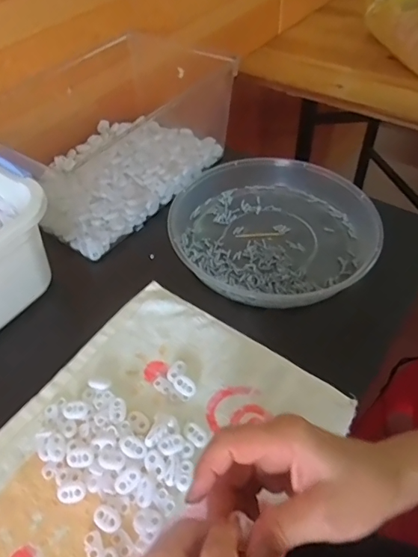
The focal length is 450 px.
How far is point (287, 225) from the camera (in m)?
0.513
